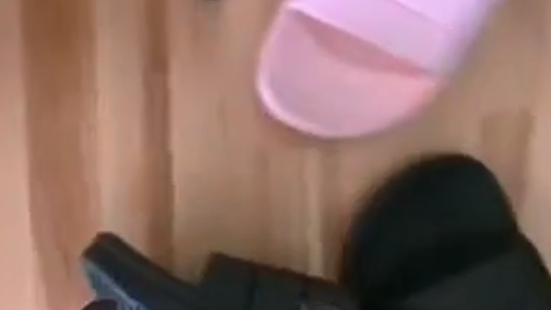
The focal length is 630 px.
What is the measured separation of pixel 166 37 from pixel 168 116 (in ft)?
0.154

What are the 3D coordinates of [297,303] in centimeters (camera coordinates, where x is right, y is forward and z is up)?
(1.0, 31.7, -7.5)

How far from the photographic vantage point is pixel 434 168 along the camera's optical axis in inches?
15.00

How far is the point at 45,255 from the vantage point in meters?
0.361

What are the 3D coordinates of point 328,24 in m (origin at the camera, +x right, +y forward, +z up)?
(0.025, 0.347, 0.068)

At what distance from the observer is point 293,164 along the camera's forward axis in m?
0.386

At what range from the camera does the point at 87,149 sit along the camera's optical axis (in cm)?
36.8

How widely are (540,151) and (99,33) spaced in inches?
10.78

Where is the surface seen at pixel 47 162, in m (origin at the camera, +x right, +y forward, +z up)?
(-0.139, 0.364, -0.004)

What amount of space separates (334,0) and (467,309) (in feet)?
0.574

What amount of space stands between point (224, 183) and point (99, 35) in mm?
117

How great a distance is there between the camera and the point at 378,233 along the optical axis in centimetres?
37.1

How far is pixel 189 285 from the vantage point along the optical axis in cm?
31.3

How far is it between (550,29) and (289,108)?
0.545 ft

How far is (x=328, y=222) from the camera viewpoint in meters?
0.388

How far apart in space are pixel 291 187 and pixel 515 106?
0.464 ft

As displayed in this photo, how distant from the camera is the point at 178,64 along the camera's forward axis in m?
0.378

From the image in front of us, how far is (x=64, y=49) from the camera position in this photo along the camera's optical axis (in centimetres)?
36.8
